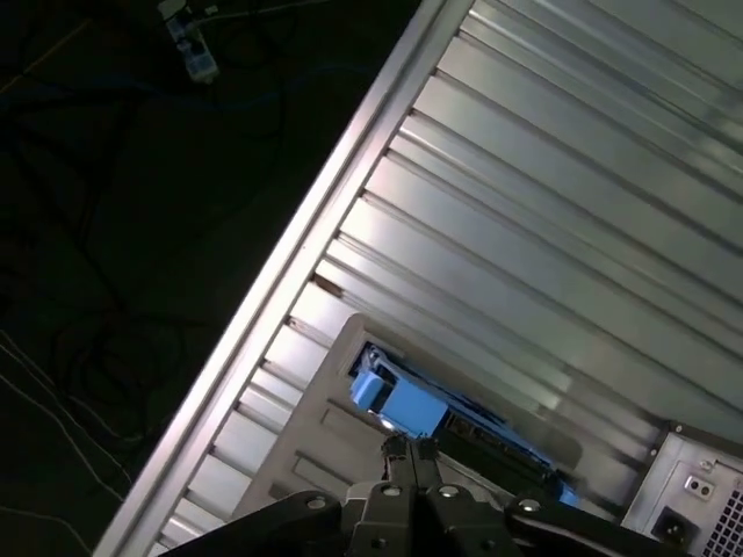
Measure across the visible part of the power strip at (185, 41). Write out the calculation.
Actual size ≈ 7.1 cm
Endpoints: (176, 46), (201, 34)
Size in the image = sqrt((201 - 176)^2 + (46 - 34)^2) = 28 px
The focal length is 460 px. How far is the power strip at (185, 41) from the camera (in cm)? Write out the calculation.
Distance from the camera = focal length * actual size / size in the image = 460 * 7.1 / 28 = 116.6 cm
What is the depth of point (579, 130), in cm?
38.4
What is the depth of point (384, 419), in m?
0.211
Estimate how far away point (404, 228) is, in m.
0.376
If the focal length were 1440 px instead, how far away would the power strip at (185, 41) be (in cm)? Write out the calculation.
Distance from the camera = focal length * actual size / size in the image = 1440 * 7.1 / 28 = 365.1 cm
